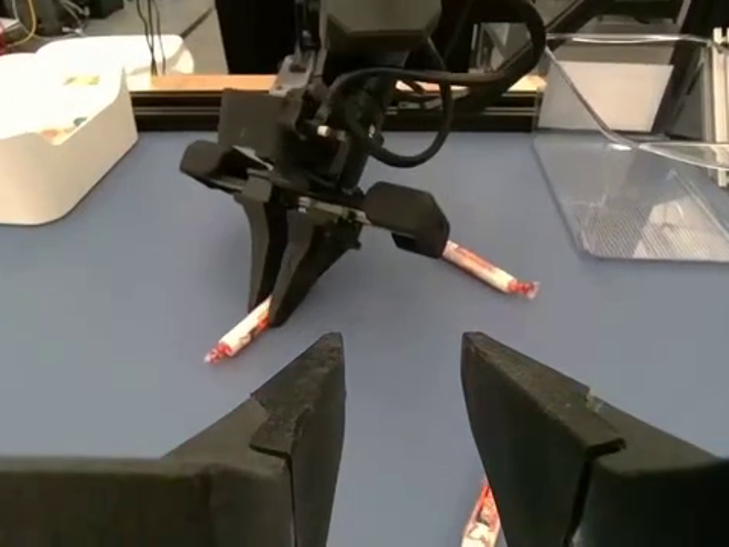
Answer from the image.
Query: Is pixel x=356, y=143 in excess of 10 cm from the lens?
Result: yep
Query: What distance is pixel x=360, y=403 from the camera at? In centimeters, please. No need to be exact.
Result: ~27 cm
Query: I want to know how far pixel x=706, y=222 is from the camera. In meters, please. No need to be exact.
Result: ~0.40 m
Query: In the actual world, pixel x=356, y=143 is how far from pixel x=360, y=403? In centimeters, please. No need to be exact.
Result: ~15 cm
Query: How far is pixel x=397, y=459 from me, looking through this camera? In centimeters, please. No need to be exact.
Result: ~25 cm
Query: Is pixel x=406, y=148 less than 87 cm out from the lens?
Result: yep
